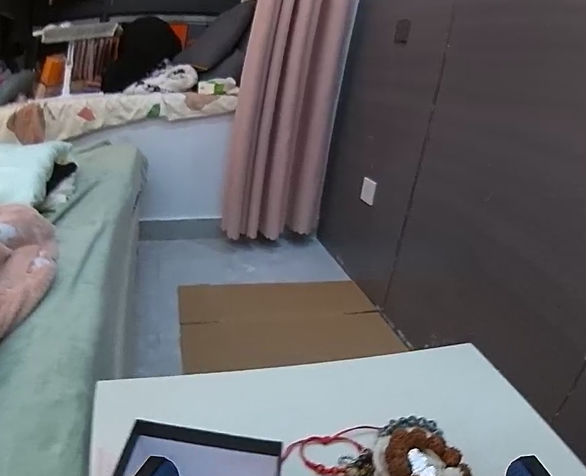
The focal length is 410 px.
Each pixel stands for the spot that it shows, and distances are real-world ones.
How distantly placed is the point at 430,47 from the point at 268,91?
2.113ft

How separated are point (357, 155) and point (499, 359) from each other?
3.273 ft

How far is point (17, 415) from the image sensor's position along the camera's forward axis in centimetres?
29.6

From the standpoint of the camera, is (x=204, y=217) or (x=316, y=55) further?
(x=204, y=217)

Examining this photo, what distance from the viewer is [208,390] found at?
36.3cm

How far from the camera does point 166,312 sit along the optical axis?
4.184ft

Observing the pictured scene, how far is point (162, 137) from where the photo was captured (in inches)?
64.94

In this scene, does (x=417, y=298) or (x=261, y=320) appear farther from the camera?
(x=261, y=320)

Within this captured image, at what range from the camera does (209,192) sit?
1.813m

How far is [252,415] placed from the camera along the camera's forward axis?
34.0 cm

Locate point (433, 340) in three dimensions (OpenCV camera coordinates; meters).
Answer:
(0.399, 0.282, 1.100)

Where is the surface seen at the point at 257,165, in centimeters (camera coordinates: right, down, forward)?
(-14.6, -29.8, 165.7)

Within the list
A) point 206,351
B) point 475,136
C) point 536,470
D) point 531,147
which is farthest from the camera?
point 206,351

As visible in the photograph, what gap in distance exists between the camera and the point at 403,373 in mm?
414

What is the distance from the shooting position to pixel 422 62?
3.920ft

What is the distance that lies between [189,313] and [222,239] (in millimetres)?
641

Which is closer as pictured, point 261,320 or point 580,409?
point 580,409

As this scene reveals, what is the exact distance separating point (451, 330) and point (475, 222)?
0.299 m

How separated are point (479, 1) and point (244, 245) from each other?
1.341 m

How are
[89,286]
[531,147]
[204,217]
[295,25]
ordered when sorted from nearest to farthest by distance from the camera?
[89,286]
[531,147]
[295,25]
[204,217]

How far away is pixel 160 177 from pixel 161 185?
35 millimetres

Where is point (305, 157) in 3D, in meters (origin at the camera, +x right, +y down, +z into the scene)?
(0.047, -0.344, 1.743)

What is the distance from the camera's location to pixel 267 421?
0.334 m
